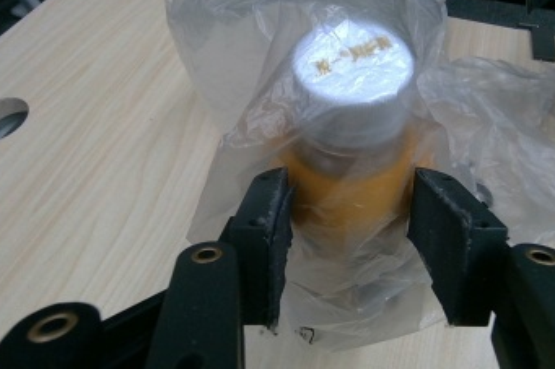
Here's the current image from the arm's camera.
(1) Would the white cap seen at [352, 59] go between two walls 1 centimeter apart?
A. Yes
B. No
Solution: B. No
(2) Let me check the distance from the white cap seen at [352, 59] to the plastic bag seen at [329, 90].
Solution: 0.9 centimeters
